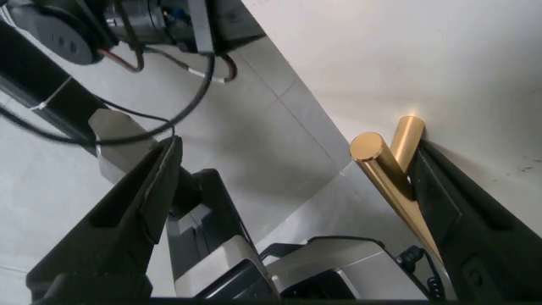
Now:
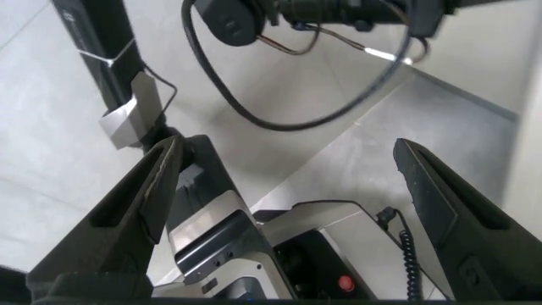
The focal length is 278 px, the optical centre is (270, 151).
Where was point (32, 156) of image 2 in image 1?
[18, 223]
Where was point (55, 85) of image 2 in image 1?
[28, 163]
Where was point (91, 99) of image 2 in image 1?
[64, 172]
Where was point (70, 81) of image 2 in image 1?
[42, 159]
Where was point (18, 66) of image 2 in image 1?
out of view
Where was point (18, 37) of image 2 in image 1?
out of view
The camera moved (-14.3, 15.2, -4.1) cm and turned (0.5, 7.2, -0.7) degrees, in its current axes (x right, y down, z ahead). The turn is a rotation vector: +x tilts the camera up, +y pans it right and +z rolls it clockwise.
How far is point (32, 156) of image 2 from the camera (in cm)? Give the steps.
Match in image 1: (18, 223)
Lens distortion: small
Corrected for the turn = (18, 223) rotated by (-0.5, -7.2, 0.7) degrees = (-56, 232)
Disparity in x = -56 - 32 = -88 px
Pixels from centre = -56 - 270 = -326 px
Depth = (focal length * move right - pixels from centre * move ahead) / disparity = (278 * (-14.3) - (-326) * (-4.1)) / (-88) = (-3975.4 - 1336.6) / (-88) = -5312 / (-88) = 60.4 cm
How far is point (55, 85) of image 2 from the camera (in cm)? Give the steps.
Match in image 1: (28, 163)
Lens distortion: small
Corrected for the turn = (28, 163) rotated by (-0.5, -7.2, 0.7) degrees = (-42, 164)
Disparity in x = -42 - 55 = -97 px
Pixels from centre = -42 - 270 = -312 px
Depth = (focal length * move right - pixels from centre * move ahead) / disparity = (278 * (-14.3) - (-312) * (-4.1)) / (-97) = (-3975.4 - 1279.2) / (-97) = -5254.6 / (-97) = 54.2 cm
